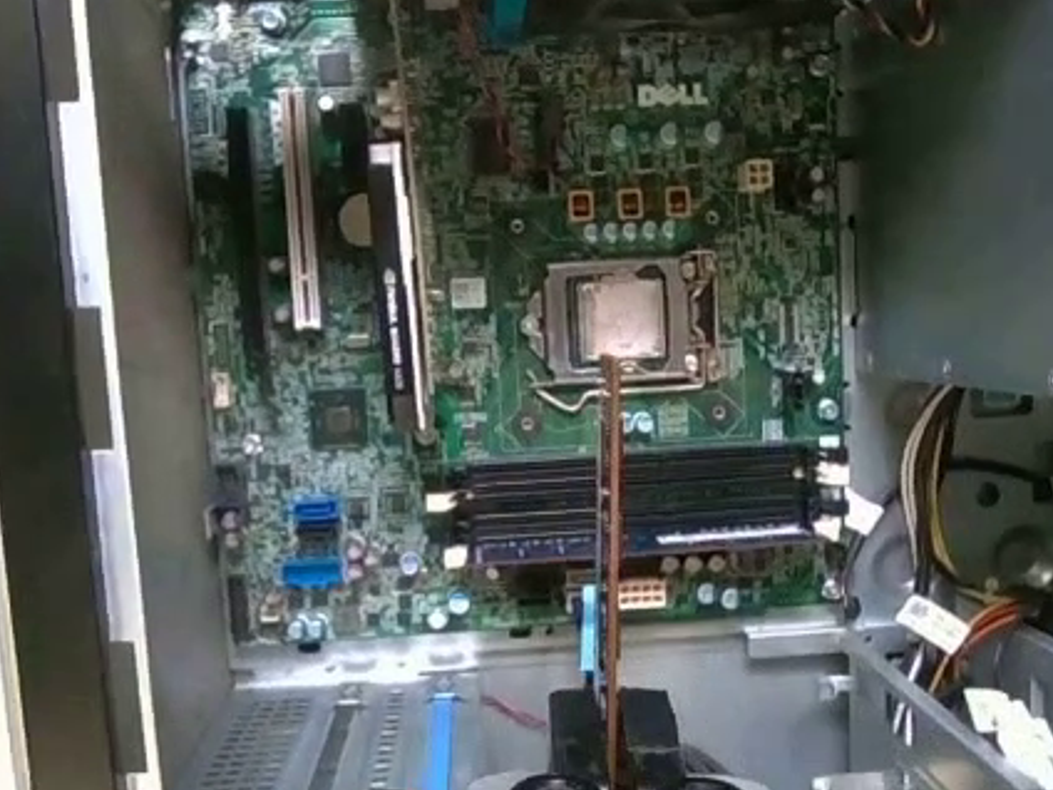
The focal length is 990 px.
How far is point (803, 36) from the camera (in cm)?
37.1
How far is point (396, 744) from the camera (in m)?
0.333
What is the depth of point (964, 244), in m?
0.301
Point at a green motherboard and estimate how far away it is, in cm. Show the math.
Location: (622, 192)
Opposite edges: (201, 325), (839, 288)
Apparent size = sqrt((839 - 201)^2 + (325 - 288)^2) = 639 px
Actual size ≈ 24.5 cm
Depth = focal length * actual size / apparent size = 990 * 24.5 / 639 = 38.0 cm
